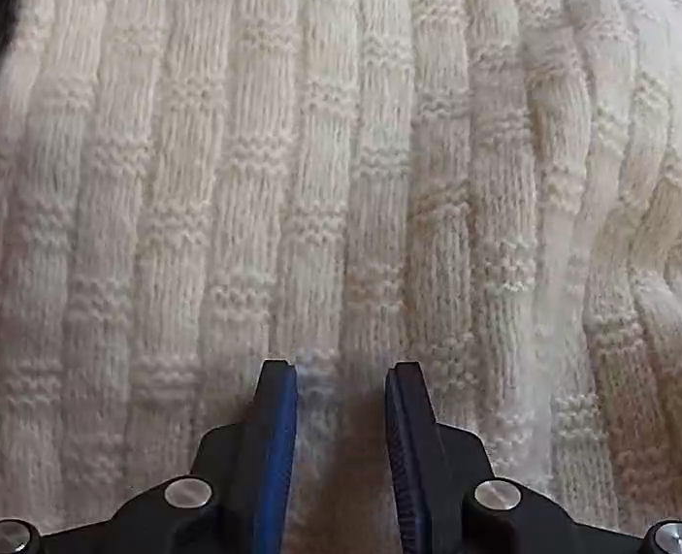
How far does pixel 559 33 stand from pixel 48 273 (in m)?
0.15

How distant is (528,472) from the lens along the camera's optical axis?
122 millimetres

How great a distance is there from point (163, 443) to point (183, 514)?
4.2cm

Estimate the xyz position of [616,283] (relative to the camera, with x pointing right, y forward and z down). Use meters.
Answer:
(0.069, 0.138, 0.003)

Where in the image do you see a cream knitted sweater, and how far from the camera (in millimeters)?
(338, 45), 143 millimeters

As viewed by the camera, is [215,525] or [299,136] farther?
[299,136]

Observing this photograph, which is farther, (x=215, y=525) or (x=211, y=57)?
(x=211, y=57)

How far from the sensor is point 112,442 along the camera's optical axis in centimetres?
11.7

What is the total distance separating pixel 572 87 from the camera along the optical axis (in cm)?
14.2

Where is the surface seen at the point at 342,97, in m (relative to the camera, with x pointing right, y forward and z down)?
(0.001, 0.140, -0.043)

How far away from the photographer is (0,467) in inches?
4.46

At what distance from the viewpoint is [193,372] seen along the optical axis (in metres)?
0.12

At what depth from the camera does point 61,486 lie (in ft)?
0.37

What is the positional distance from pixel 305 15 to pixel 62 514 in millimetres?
133

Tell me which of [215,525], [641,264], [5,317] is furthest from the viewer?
[641,264]

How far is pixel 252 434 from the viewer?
98 millimetres

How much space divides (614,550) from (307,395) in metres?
0.07

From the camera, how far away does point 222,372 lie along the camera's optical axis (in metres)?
0.12
